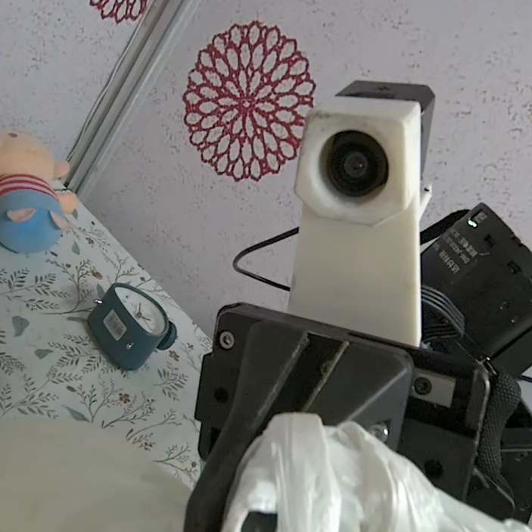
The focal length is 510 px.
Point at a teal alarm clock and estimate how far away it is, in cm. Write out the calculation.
Position in the image: (129, 325)
Opposite edges: (104, 293), (151, 353)
Size in the image = √((151 − 104)² + (353 − 293)²) = 76 px
Actual size ≈ 8.4 cm
Depth = focal length × actual size / size in the image = 510 × 8.4 / 76 = 56.4 cm
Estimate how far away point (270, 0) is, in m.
0.72
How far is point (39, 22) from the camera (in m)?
0.61
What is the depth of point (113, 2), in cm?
68.1
